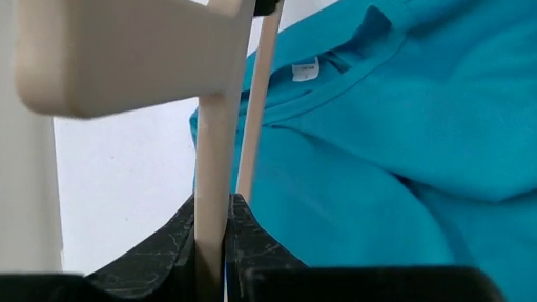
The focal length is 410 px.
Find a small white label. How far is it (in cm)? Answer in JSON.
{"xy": [304, 72], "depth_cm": 36.4}
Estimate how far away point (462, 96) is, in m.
0.258
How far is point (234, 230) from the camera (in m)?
0.103
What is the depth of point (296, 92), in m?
0.356
